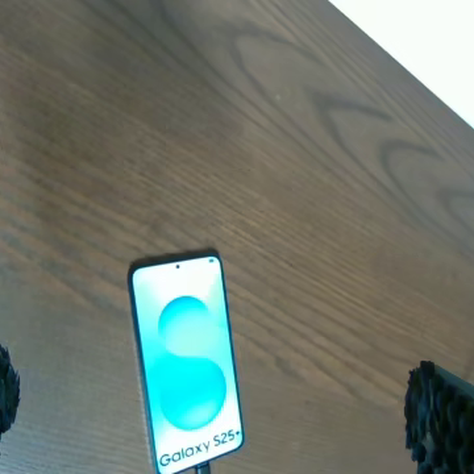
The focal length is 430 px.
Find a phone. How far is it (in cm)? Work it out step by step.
Location: (177, 282)
Opposite edges: (141, 367), (234, 355)
Apparent size = √((234 − 141)² + (367 − 355)²) = 94 px
Physical size ≈ 7.5 cm
Distance from the camera = focal length × physical size ÷ apparent size = 430 × 7.5 ÷ 94 = 34.3 cm
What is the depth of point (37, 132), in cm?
28.9
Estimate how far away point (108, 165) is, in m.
0.31
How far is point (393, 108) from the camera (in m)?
0.46
